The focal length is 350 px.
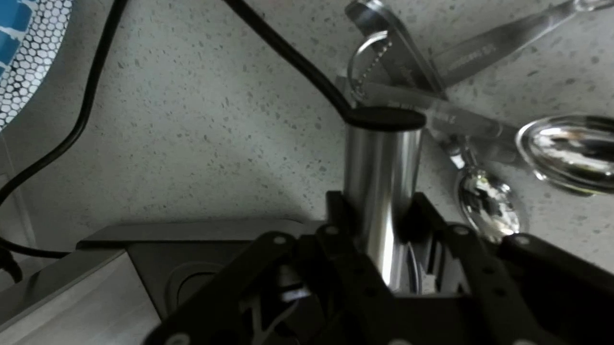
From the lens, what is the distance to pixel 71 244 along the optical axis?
404 mm

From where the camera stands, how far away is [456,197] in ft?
0.588

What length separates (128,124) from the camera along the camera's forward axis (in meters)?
0.280

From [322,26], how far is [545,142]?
115 mm

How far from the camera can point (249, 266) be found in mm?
104

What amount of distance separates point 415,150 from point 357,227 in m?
0.040

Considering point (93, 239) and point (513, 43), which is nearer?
point (513, 43)

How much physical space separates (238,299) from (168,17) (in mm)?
198

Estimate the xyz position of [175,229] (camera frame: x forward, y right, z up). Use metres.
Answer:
(0.272, -0.104, -0.043)

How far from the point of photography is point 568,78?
0.472 ft

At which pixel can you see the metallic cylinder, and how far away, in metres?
(382,163), 0.137 metres

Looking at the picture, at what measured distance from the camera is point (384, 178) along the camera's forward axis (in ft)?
0.457

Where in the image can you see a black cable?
(91, 96)

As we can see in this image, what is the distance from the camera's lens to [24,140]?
36.6cm

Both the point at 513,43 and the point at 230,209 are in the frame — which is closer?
the point at 513,43

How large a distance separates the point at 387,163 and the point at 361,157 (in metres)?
0.010

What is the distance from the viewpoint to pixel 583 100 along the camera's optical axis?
0.144 meters

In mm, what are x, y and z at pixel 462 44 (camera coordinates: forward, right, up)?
(155, 68, 57)

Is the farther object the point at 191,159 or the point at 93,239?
the point at 93,239
